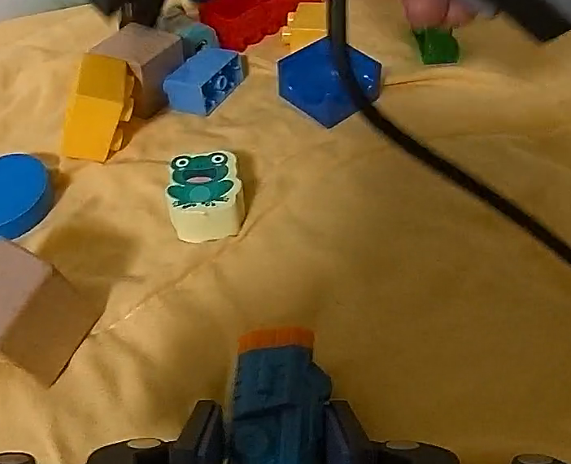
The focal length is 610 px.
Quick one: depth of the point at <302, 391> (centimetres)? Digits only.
13.9

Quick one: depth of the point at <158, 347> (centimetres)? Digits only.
17.5

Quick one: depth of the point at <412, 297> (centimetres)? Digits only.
18.6

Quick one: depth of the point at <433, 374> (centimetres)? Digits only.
16.7

